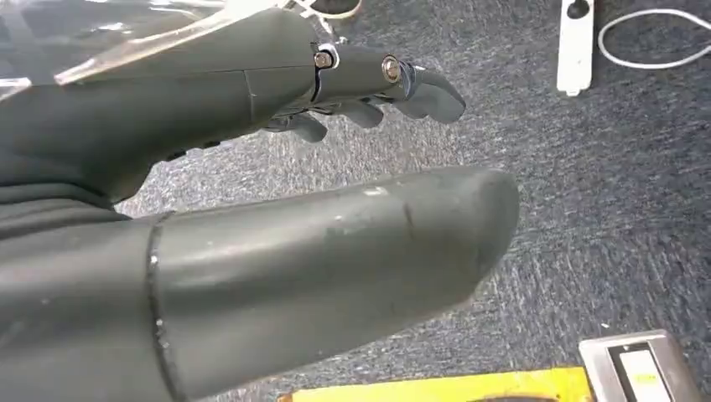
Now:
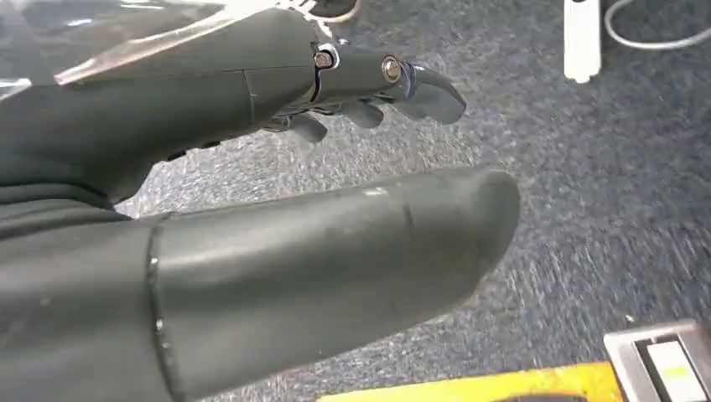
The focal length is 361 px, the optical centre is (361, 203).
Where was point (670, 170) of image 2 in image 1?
[650, 185]
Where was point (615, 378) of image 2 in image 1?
[588, 383]
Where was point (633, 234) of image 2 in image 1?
[613, 245]
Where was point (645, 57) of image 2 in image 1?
[633, 76]
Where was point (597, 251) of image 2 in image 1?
[578, 260]
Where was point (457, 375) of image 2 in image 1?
[434, 374]
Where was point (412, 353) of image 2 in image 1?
[392, 350]
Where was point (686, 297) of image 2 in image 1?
[659, 308]
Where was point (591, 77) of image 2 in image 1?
[581, 91]
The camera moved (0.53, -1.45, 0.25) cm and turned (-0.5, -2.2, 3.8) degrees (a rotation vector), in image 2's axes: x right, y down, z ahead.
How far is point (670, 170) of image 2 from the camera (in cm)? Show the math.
Same point in image 1: (650, 185)
Lens distortion: small
With the camera's turn undone = (650, 185) rotated by (0.5, 2.2, -3.8) degrees = (672, 161)
Parallax in y = 161 − 170 = -9 px, too small to triangulate
Estimated depth ≈ 57.3 cm
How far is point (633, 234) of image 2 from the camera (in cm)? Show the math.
Same point in image 1: (613, 245)
Lens distortion: small
With the camera's turn undone = (613, 245) rotated by (0.5, 2.2, -3.8) degrees = (636, 225)
Parallax in y = 225 − 234 = -9 px, too small to triangulate
Estimated depth ≈ 56.7 cm
